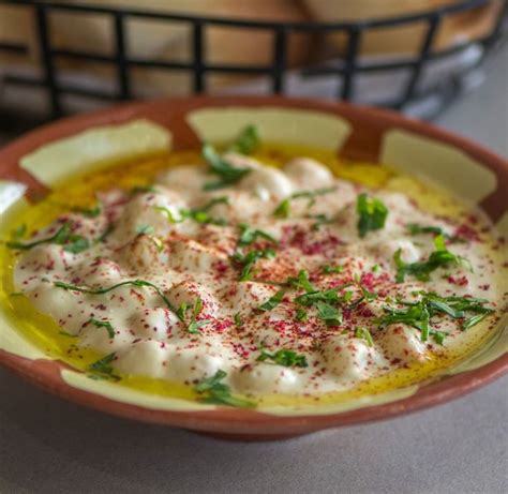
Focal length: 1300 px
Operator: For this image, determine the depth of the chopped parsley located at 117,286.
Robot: 0.430 metres
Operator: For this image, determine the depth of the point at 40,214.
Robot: 0.492 metres
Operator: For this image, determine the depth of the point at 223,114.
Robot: 0.549 metres
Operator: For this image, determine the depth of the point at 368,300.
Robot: 0.433 metres
